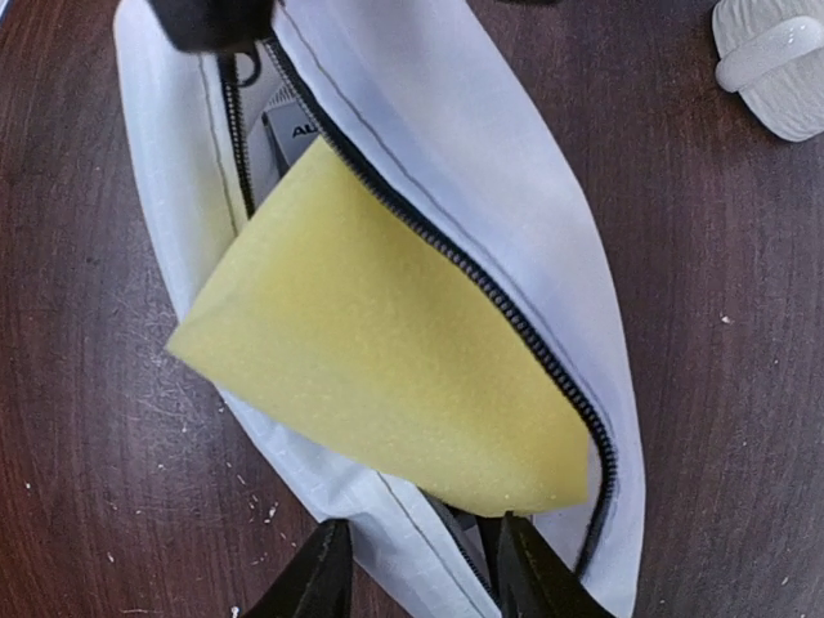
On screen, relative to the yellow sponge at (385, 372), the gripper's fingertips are lower.
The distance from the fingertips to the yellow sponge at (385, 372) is 1.8in.
